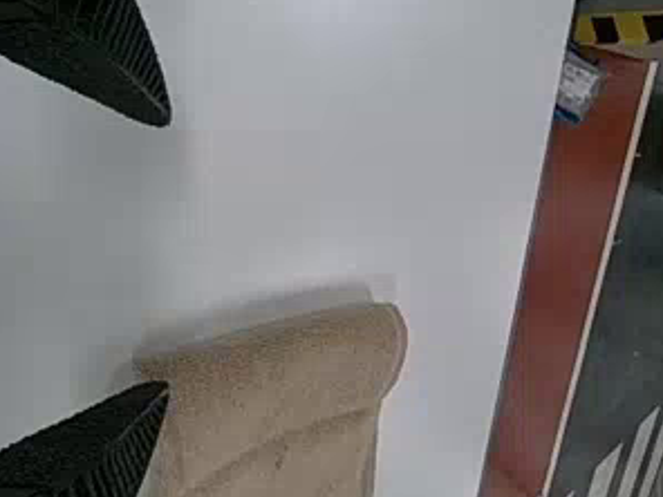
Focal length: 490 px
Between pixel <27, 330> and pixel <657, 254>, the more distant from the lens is pixel <657, 254>.
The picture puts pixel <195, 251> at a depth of 1 ft.
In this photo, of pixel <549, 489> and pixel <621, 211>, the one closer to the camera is pixel <621, 211>.
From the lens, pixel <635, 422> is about 14 ft away.
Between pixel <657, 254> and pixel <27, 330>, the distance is 13 ft.
